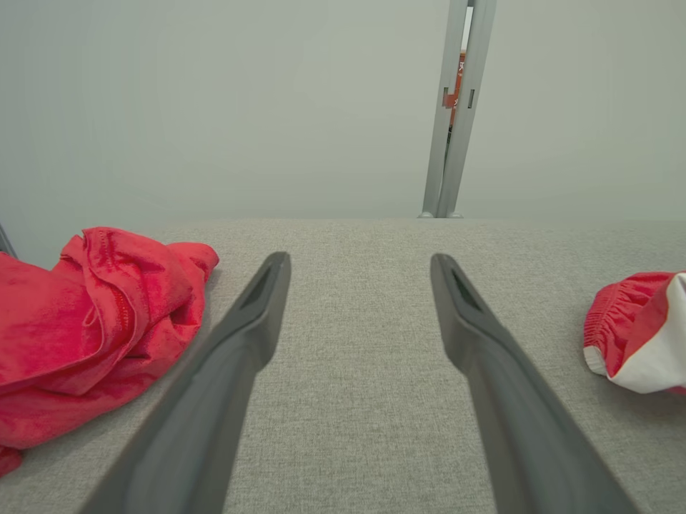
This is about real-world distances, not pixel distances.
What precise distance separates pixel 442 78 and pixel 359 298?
52.1cm

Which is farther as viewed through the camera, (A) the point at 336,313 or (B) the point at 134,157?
(B) the point at 134,157

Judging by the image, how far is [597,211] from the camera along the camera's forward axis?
2.554 ft

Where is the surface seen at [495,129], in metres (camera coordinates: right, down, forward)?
(0.307, -0.257, 0.683)

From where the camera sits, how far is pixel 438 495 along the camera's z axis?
0.186m

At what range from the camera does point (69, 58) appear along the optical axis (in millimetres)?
605

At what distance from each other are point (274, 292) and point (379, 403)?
168 millimetres

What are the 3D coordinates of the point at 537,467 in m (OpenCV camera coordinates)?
(0.031, 0.033, 0.054)

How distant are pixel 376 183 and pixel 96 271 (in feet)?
1.920

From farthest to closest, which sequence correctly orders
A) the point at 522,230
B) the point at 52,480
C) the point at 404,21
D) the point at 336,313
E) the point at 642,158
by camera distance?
the point at 642,158 > the point at 404,21 > the point at 522,230 > the point at 336,313 > the point at 52,480

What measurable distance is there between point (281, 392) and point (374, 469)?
0.075 meters

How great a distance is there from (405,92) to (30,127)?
0.737 meters

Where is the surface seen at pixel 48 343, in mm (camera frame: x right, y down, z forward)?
(-177, 52, 208)

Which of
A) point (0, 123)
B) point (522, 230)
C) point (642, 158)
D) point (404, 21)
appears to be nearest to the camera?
point (522, 230)

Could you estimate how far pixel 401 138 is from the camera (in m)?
0.691

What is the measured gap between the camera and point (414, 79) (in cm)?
63.4

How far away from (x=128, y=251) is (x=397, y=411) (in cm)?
21.3

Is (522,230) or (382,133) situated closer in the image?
(522,230)

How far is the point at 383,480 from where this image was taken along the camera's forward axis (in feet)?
0.632

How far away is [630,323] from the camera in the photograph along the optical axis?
8.95 inches

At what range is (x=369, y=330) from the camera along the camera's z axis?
0.279m

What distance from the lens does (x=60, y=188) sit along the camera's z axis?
0.734 m
